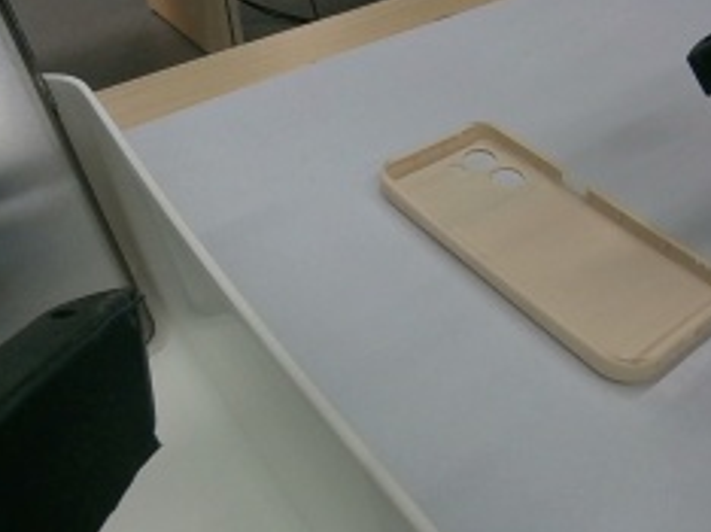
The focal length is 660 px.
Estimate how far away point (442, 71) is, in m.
0.442
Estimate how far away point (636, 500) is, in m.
0.222
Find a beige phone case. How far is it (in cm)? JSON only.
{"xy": [603, 281], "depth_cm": 29.7}
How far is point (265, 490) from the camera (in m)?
0.222
